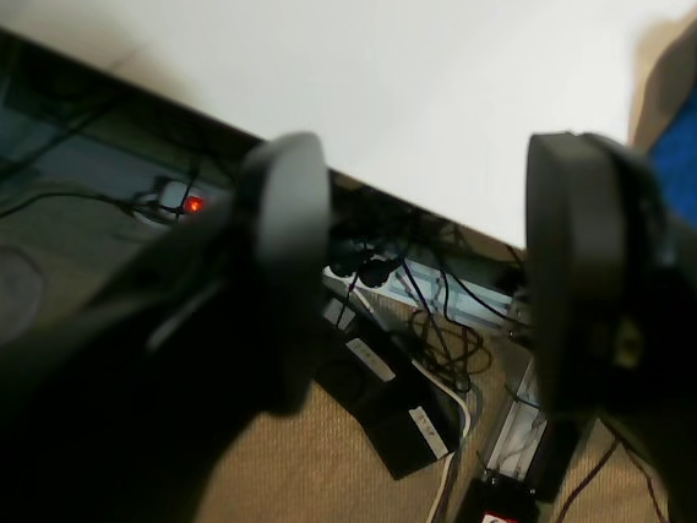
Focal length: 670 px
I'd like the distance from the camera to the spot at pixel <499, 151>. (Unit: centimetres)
20.3 centimetres.

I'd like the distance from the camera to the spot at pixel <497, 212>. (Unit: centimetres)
20.5 centimetres.

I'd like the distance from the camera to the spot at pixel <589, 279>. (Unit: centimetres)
7.9 centimetres.

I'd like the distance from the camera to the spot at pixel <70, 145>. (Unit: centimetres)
85.7 centimetres.

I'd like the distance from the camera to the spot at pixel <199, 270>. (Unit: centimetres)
8.4 centimetres.

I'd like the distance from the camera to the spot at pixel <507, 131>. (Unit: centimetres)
20.2 centimetres.

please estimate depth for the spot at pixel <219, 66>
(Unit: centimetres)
20.1 centimetres.

